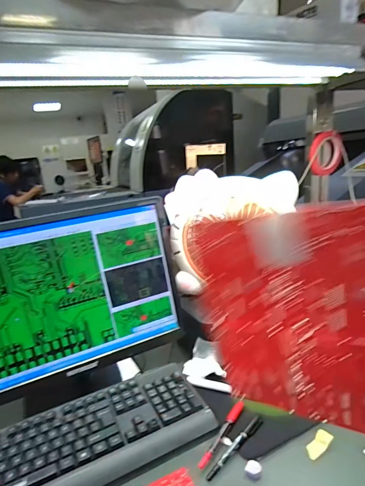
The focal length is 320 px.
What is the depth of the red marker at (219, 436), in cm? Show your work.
Edge pixels: (243, 401), (199, 469)
Physical span across the view ≈ 13.1 cm
Span in pixels = √((243 - 199)² + (469 - 401)²) = 81 px
Distance from the camera = focal length · physical span / span in pixels = 320 · 13.1 / 81 = 51.8 cm
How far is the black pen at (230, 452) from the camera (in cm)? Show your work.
Edge pixels: (261, 417), (205, 478)
Physical span across the view ≈ 12.6 cm
Span in pixels = √((261 - 205)² + (478 - 417)²) = 83 px
Distance from the camera = focal length · physical span / span in pixels = 320 · 12.6 / 83 = 48.6 cm
